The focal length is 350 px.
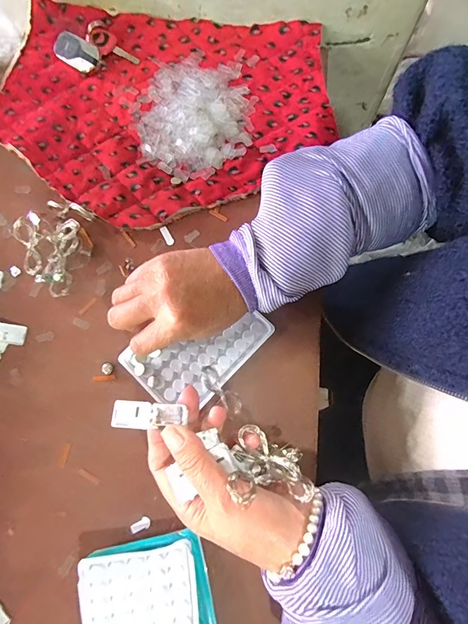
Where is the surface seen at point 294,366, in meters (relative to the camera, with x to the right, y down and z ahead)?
(0.059, 0.054, 0.342)

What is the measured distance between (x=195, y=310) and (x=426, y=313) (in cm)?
17.7

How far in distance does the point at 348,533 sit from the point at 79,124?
49.1 cm

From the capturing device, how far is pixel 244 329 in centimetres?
35.0

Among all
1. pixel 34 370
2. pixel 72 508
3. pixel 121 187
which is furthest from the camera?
pixel 121 187

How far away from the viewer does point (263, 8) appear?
0.42 meters

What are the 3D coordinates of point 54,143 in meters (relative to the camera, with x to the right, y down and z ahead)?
(-0.209, -0.196, 0.405)

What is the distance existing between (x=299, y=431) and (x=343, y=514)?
3.54 inches

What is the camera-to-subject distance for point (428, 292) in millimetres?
268

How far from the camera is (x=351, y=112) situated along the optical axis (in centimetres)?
54.7

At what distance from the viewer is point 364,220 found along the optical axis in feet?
0.93

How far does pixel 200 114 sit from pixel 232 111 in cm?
3.9

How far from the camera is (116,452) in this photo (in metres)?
0.33

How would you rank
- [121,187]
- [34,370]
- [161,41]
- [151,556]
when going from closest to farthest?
[151,556] → [34,370] → [121,187] → [161,41]

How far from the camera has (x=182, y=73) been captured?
42.8 cm

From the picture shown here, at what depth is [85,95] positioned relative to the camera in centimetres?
42.7

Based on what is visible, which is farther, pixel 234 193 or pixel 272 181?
pixel 234 193

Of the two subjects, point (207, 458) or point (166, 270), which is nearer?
point (207, 458)

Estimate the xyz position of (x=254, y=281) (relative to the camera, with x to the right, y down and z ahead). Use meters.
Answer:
(0.017, -0.025, 0.287)

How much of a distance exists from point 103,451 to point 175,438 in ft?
0.40

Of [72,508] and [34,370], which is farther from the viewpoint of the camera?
[34,370]

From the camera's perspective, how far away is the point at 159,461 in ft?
0.89

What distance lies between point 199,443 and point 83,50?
1.565 ft
